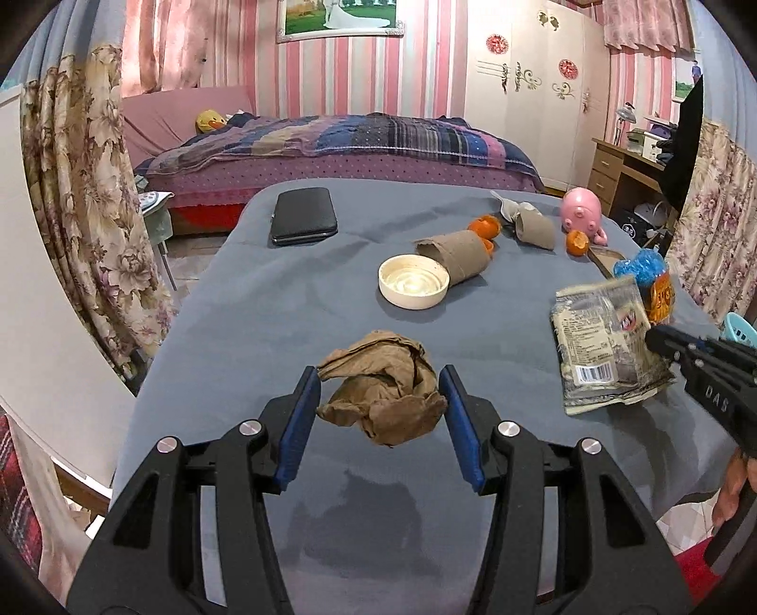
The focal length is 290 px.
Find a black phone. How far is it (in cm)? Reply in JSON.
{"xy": [303, 216], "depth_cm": 35.3}
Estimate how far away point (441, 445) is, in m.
0.149
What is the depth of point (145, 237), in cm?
60.2
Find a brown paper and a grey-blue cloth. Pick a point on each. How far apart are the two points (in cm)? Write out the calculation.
Brown paper: pixel (387, 391), depth ≈ 10.7 cm
Grey-blue cloth: pixel (377, 530), depth ≈ 11.1 cm
Gap across the image ≈ 7.9 cm
Depth gap = 11.1 - 10.7 = 0.4 cm
Straight-line distance = √(gap across the image² + depth gap²) = √(7.9² + 0.4²) = 7.9 cm
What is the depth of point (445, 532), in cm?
10.9
